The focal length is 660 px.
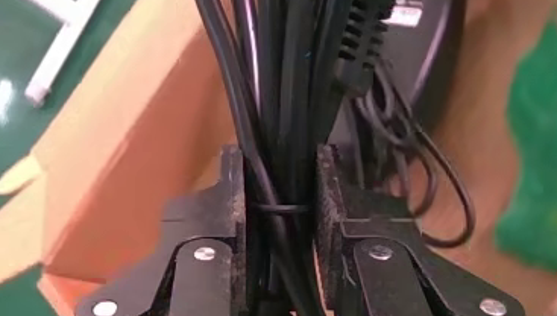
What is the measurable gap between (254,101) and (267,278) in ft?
0.137

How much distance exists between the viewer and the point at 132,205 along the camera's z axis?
1.118 ft

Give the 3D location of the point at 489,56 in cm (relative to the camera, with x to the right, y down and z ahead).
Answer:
(8.9, -4.3, 28.4)

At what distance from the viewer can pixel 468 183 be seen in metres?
0.271

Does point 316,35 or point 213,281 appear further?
point 316,35

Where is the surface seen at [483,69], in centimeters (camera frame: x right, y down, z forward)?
(8.6, -3.7, 28.4)

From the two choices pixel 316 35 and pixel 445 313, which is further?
pixel 316 35

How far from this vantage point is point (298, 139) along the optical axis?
5.92 inches

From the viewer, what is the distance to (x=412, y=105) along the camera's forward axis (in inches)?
11.22

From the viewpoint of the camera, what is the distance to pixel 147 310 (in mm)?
106

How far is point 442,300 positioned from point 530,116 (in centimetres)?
17.5

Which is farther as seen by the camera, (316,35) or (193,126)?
(193,126)

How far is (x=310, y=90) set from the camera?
0.151 meters

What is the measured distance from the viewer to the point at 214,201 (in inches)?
5.48

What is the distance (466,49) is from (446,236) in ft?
0.272

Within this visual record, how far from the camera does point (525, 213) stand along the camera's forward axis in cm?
25.5

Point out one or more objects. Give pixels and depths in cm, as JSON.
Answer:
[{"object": "mouse", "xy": [425, 44], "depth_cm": 29.0}]
